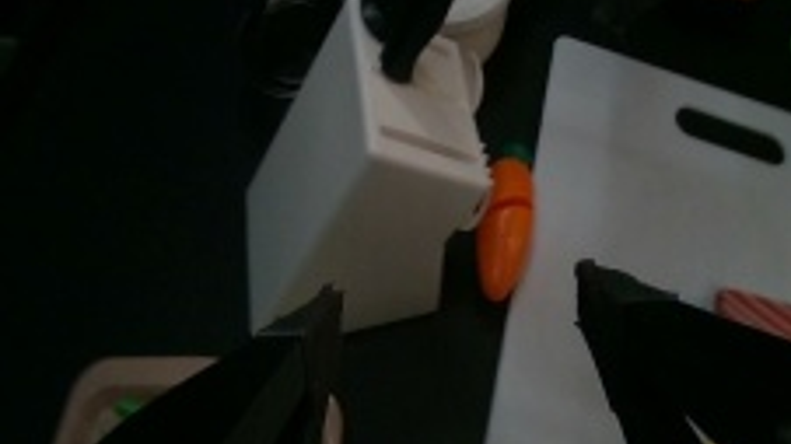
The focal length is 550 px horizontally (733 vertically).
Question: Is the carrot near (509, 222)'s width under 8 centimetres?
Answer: yes

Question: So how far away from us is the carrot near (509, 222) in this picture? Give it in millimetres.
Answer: about 335 millimetres

